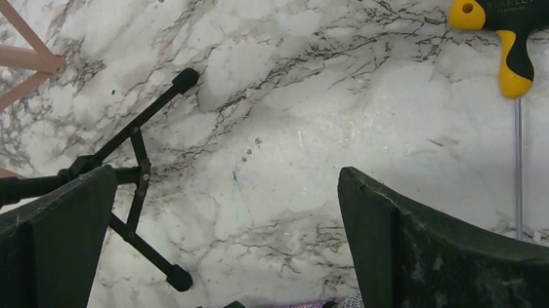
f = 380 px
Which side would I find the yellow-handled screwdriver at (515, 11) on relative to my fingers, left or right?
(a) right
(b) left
a
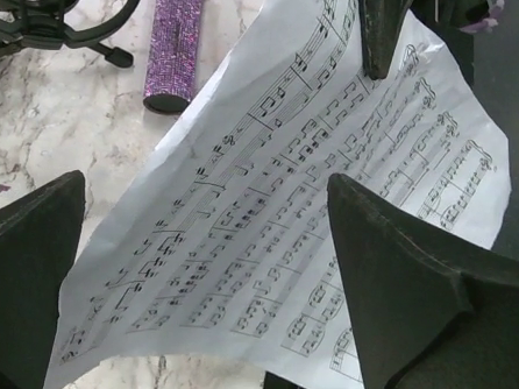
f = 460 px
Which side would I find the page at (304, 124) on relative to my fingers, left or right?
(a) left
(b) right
b
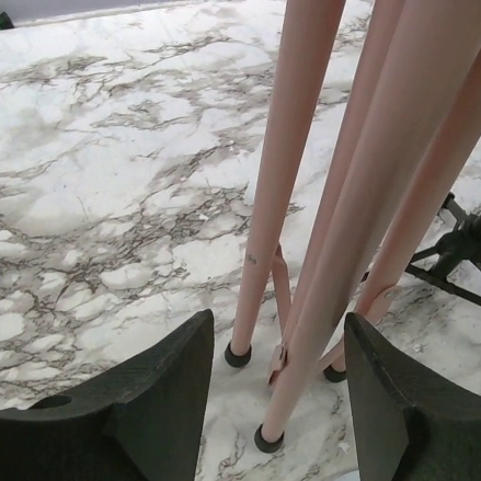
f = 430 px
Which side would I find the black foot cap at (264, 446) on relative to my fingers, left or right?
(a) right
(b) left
b
